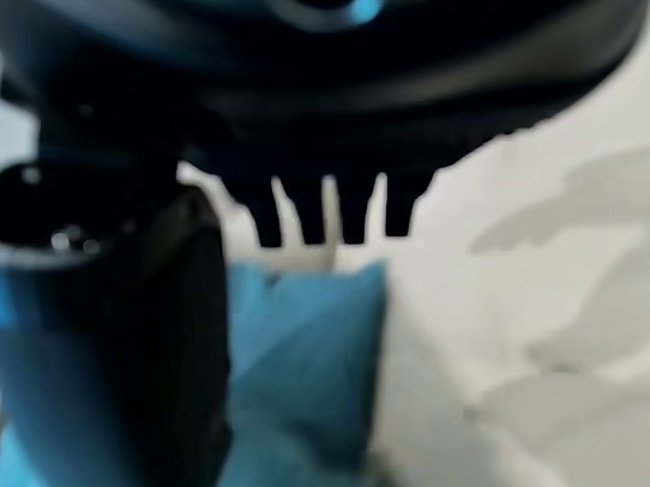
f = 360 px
[request] Tell me the distance between the camera and the surface at [185, 272]. Use a full sentence.
[reply] Looking through the camera, the surface at [185, 272] is about 2.7 in away.
[request] How far away from the viewer does the surface at [80, 347] sit? Use a full sentence.
[reply] The distance from the camera to the surface at [80, 347] is 2.2 in.
[request] How far is the surface at [40, 450] from me, looking through this camera? Use a full sentence.
[reply] From where the picture was taken, the surface at [40, 450] is about 2.6 in away.
[request] How far is the surface at [61, 396] from the surface at [515, 304]? Use a full sentence.
[reply] The distance separating the surface at [61, 396] and the surface at [515, 304] is roughly 10.8 in.
